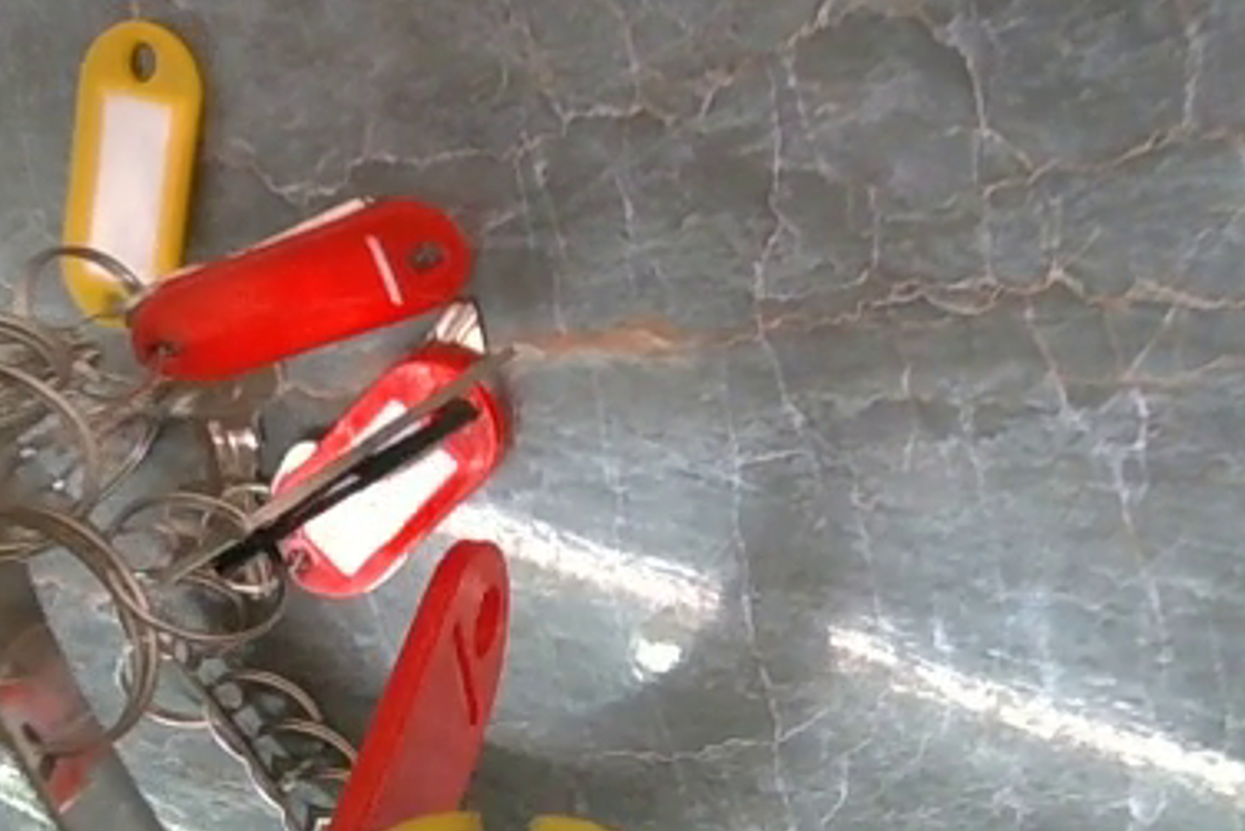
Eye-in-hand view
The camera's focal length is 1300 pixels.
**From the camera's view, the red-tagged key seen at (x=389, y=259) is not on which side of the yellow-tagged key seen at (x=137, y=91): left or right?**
left

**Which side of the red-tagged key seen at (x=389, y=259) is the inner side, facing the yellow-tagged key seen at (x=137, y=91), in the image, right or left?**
left

